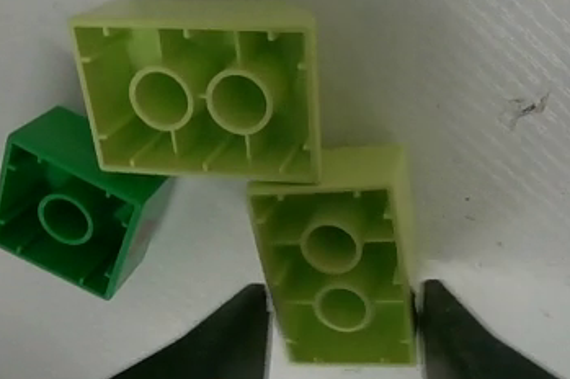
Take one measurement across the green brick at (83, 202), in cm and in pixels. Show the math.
Physical span ~ 3.2 cm
Opposite edges: (1, 162), (140, 231)
Span in pixels = sqrt((140 - 1)**2 + (231 - 162)**2) = 155 px
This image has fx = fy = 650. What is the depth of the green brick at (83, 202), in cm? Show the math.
Distance from the camera = focal length * physical span / span in pixels = 650 * 3.2 / 155 = 13.4 cm
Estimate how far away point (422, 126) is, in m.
0.142
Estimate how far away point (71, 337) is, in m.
0.194
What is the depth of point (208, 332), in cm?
10.9
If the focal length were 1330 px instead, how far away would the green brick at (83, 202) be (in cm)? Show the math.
Distance from the camera = focal length * physical span / span in pixels = 1330 * 3.2 / 155 = 27.5 cm
